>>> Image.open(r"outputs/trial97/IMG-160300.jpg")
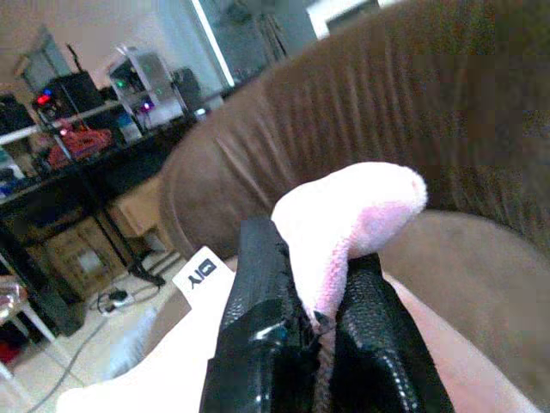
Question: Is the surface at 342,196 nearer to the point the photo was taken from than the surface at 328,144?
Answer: yes

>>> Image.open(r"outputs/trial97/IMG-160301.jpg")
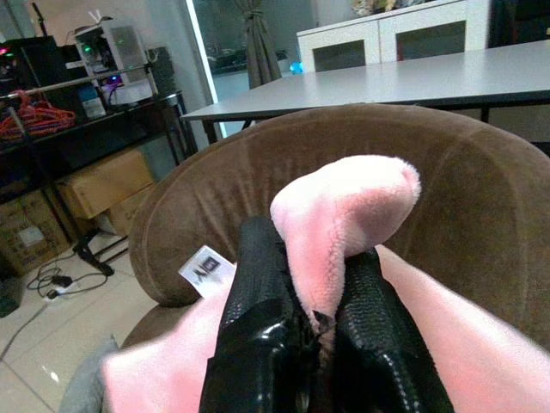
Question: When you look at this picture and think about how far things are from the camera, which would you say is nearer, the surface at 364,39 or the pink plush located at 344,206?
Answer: the pink plush located at 344,206

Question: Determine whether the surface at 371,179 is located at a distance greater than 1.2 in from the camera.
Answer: yes

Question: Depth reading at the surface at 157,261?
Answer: 30.8 in

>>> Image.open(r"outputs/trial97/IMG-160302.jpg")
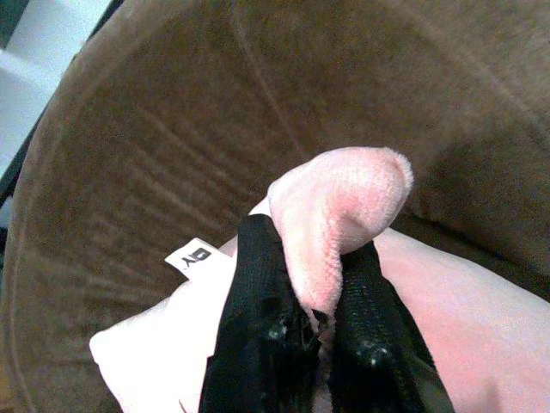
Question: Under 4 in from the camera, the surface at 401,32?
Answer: no

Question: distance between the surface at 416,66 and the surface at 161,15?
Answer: 10.1 in

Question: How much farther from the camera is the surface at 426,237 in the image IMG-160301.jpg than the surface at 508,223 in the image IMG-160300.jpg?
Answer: 4.0 in

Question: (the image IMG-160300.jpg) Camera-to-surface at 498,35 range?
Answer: 17.2 in

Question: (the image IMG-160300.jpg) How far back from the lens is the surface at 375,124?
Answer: 24.7 in

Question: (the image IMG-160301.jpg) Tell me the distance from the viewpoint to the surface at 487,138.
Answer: 21.8 in

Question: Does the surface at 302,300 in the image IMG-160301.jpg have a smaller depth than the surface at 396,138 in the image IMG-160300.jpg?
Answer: yes

